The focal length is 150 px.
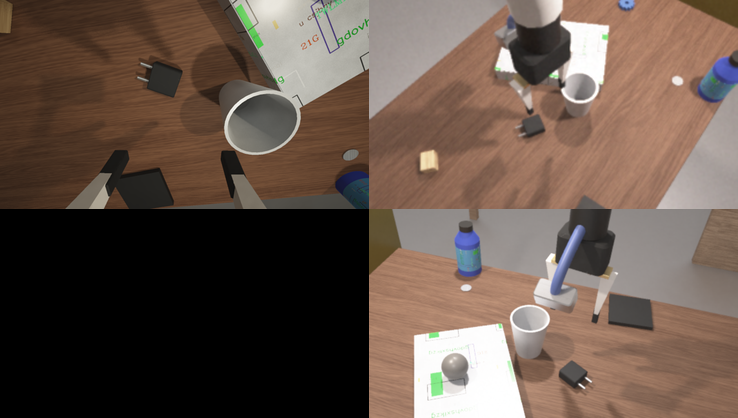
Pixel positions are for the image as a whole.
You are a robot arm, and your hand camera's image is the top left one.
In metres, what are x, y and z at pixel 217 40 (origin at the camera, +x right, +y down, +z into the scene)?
(0.041, -0.080, 0.186)

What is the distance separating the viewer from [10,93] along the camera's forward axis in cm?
22.0

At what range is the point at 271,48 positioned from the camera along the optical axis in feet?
0.51

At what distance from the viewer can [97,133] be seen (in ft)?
0.80

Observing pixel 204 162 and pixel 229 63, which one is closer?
pixel 229 63

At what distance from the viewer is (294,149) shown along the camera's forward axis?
248 millimetres

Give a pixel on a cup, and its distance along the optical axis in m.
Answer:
[257, 117], 0.189 m

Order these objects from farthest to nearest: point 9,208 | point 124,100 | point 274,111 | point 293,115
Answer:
1. point 9,208
2. point 124,100
3. point 274,111
4. point 293,115

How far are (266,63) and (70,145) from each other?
1.054 feet

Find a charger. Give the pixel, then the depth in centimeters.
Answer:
(162, 78), 18.7 centimeters

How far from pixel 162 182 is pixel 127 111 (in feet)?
0.48

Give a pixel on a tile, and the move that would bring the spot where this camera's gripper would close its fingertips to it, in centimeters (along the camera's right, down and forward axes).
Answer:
(144,189), offset (-6.8, 12.8, 18.1)

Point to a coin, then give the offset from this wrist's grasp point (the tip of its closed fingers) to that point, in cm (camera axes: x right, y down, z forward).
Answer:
(350,154), offset (28.3, 5.0, 14.8)

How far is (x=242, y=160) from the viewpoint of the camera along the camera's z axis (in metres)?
0.26

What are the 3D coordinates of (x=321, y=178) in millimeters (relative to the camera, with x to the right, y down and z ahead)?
(251, 135, 272)

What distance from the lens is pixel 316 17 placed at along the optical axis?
14.5 cm

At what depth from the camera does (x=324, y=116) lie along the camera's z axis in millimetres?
224

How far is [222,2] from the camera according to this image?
0.16 metres

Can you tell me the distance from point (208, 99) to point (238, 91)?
0.07 m

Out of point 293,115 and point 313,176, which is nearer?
point 293,115

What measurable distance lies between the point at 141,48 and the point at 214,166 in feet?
0.74
